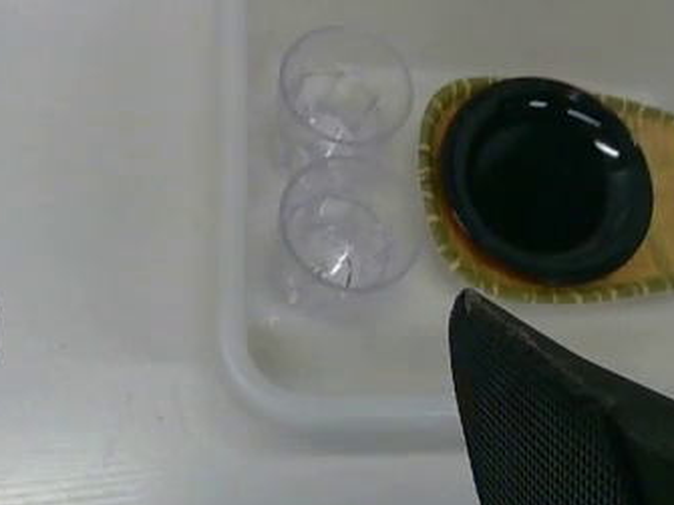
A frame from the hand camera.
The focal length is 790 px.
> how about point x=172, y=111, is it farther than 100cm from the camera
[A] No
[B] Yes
A
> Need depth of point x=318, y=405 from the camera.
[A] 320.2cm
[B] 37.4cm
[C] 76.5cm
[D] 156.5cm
B
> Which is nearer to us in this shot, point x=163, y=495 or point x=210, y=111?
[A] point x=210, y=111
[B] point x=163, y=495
B
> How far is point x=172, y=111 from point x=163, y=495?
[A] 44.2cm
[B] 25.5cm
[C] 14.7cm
B
